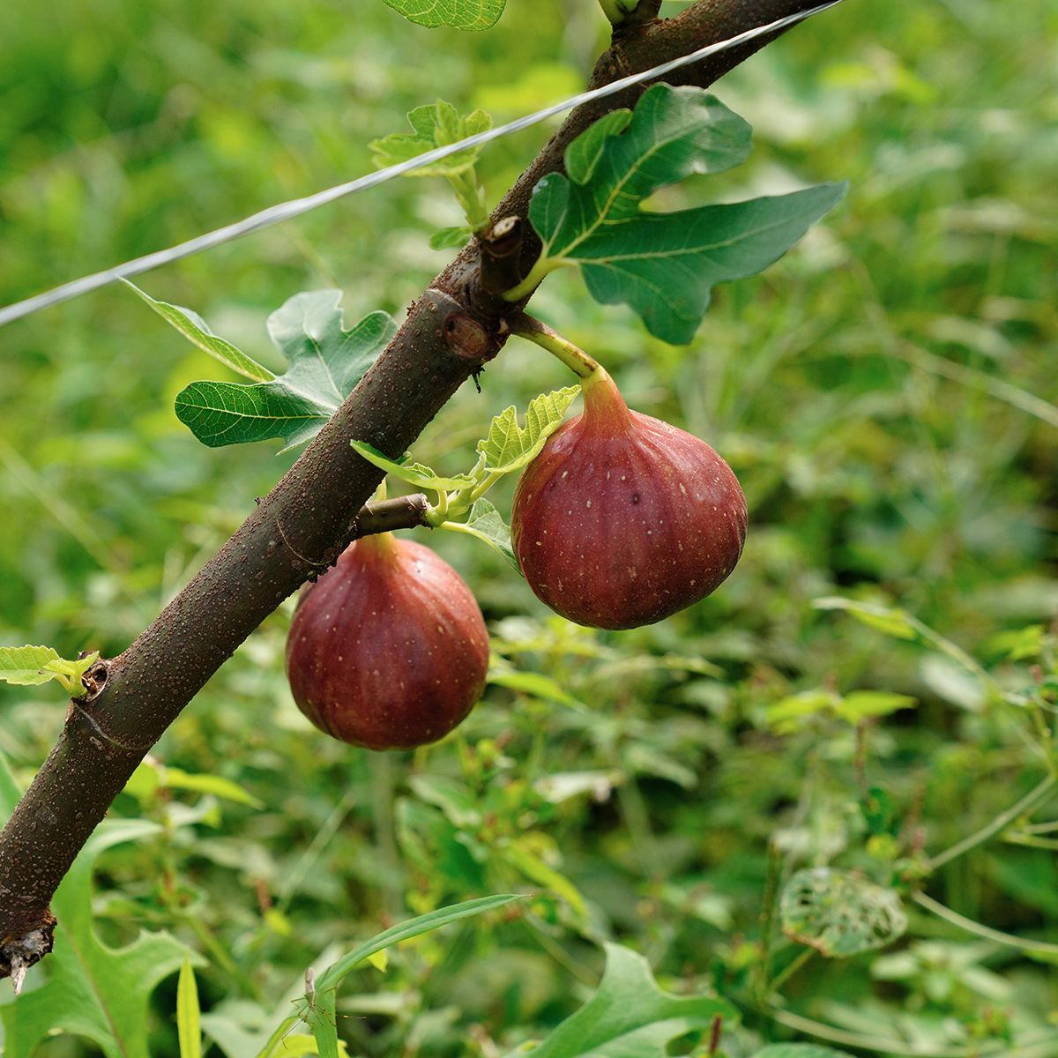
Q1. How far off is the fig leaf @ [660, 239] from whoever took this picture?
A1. 32.4 centimetres

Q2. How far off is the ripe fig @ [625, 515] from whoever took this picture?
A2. 35.4 centimetres

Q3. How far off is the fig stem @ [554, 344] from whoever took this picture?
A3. 34.8 centimetres

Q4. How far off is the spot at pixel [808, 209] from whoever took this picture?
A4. 30.7 centimetres

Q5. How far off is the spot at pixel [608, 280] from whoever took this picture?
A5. 32.8 centimetres

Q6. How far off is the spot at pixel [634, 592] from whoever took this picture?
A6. 35.7 centimetres

